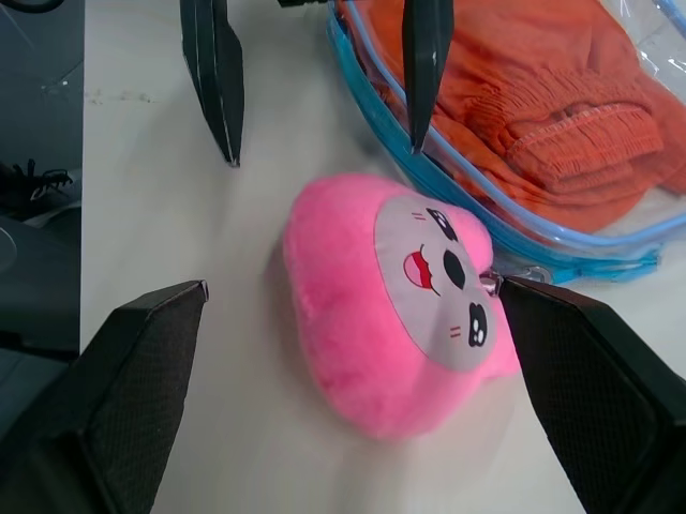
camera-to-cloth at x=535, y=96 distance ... 0.236 metres
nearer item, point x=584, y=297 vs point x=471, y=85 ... Point x=584, y=297
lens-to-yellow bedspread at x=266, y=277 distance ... Not in the image
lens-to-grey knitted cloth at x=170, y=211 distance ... Not in this picture
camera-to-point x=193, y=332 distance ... 0.095 metres
